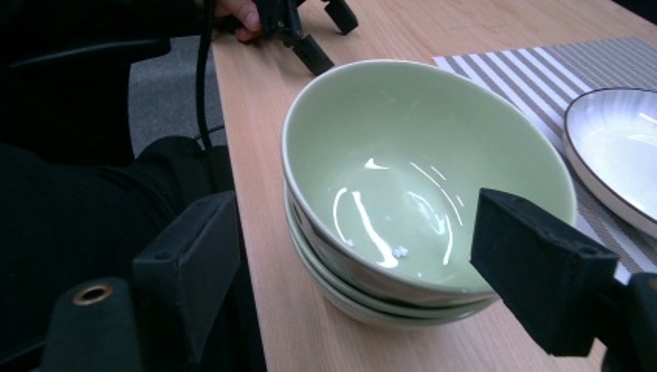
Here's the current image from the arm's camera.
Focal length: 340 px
pixel of the bowls: (419,192)
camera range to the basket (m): Not in view.
placemat pixel: (526,70)
the plate range from camera (m): 0.297
